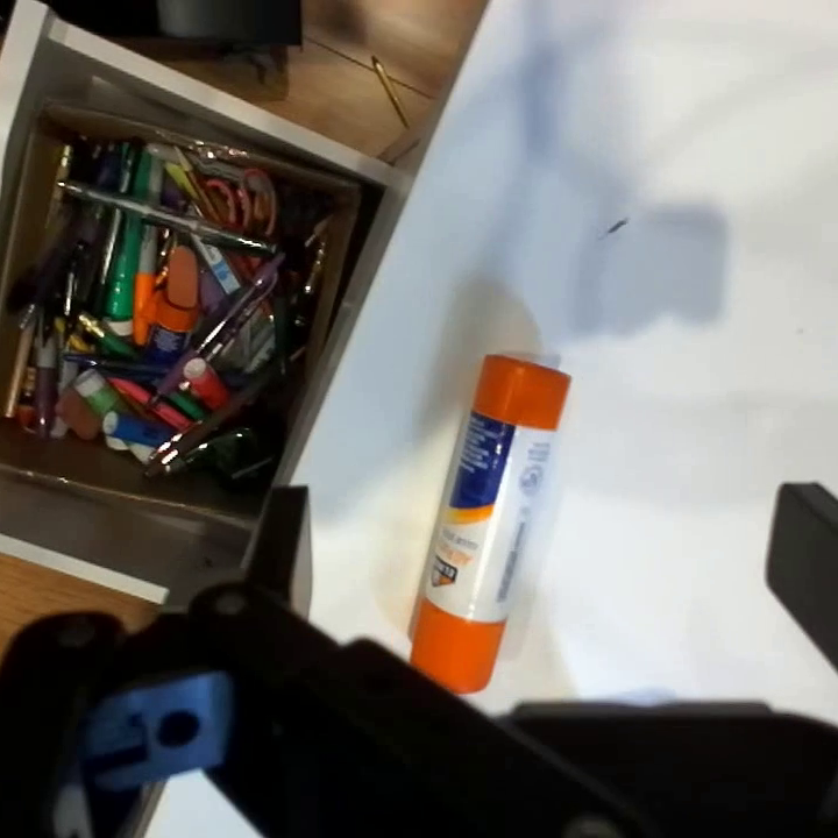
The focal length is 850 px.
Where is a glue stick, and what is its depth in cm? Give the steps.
Position in the image: (485, 522)
Endpoints: (442, 512), (526, 536)
Size in pixels = sqrt((526 - 442)**2 + (536 - 512)**2) = 87 px
Physical size ~ 2.7 cm
Depth = focal length * physical size / size in pixels = 850 * 2.7 / 87 = 26.4 cm
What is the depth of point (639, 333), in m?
0.291
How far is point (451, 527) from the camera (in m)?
0.272
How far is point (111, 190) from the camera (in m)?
0.579
